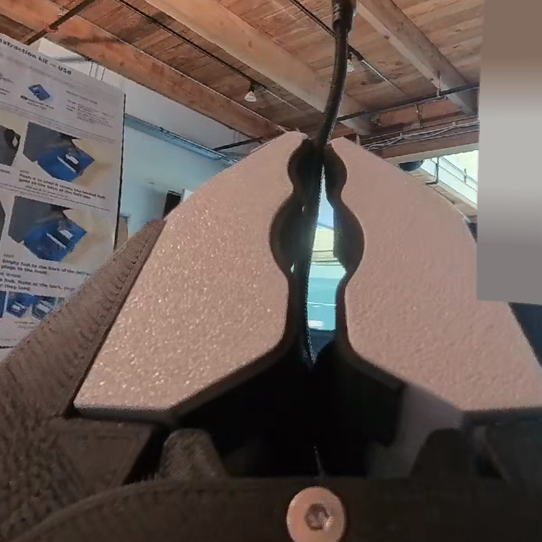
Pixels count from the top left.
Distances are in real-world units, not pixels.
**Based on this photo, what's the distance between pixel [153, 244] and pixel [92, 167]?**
roughly 72.5 centimetres

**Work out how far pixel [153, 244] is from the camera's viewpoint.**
roughly 9.3 centimetres

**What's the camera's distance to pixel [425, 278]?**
roughly 8.2 centimetres

